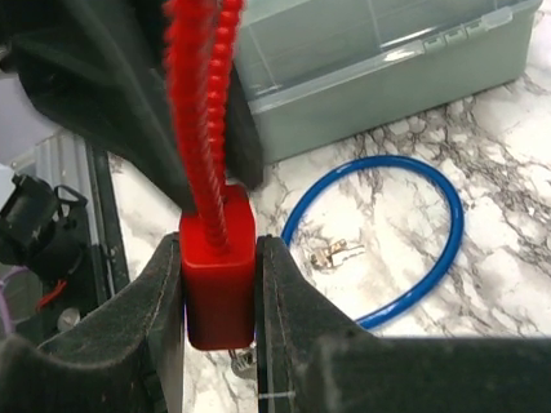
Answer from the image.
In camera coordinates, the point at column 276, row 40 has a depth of 18.7 inches.
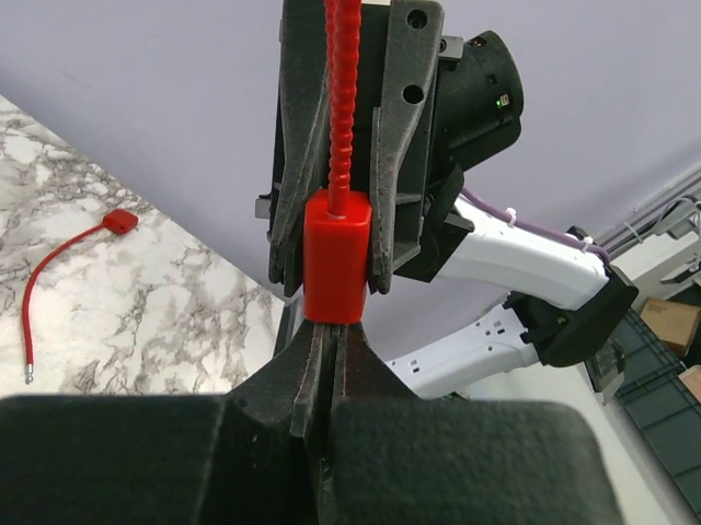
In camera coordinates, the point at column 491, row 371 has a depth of 18.7 inches.
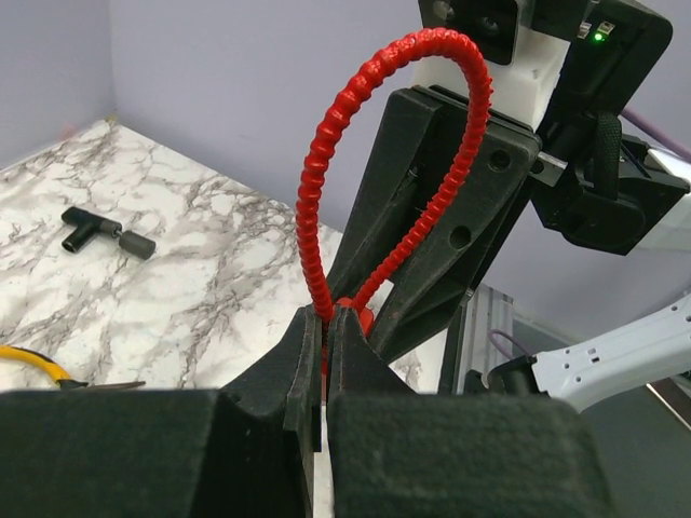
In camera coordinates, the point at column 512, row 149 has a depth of 6.1 inches.
